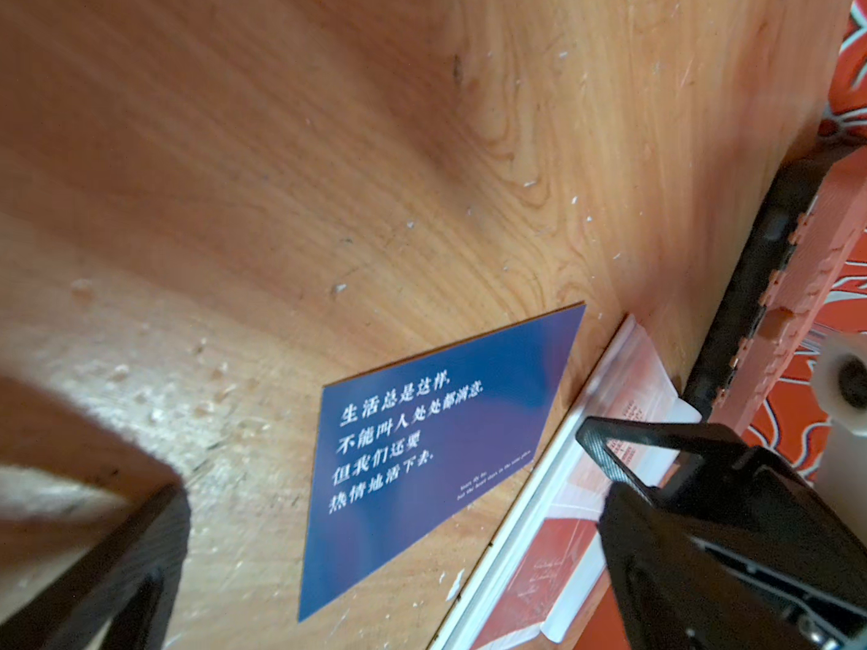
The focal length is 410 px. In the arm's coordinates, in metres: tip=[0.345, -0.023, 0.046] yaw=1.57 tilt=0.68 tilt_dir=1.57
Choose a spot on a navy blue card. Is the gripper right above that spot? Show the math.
Navy blue card: at (432, 427)
Where the gripper would land: (328, 426)
Gap right in the image ~ 0.041 m
Gap up in the image ~ -0.028 m
Image right, in the arm's axes = (cos(yaw), sin(yaw)) = (cos(1.57), sin(1.57)) = (0.001, 1.000)
Image up, in the arm's axes = (-sin(yaw), cos(yaw)) = (-1.000, 0.001)
Move = gap right * image right + gap up * image up = 0.041 * (0.001, 1.000) + (-0.028) * (-1.000, 0.001) = (0.028, 0.041) m
New position = tip + move = (0.345, -0.023) + (0.028, 0.041) = (0.373, 0.018) m
Length of the move = sqrt(0.028**2 + 0.041**2) = 0.050 m
Lined up (within 0.02 m)? 0.050 >= 0.02, so no
